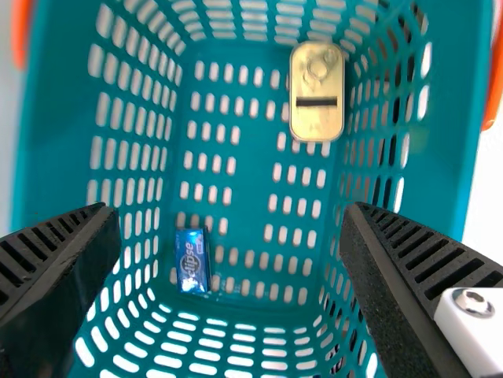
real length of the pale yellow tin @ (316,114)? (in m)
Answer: 0.103 m.
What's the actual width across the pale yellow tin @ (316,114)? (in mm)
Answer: 57 mm.
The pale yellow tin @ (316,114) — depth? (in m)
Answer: 0.318 m.
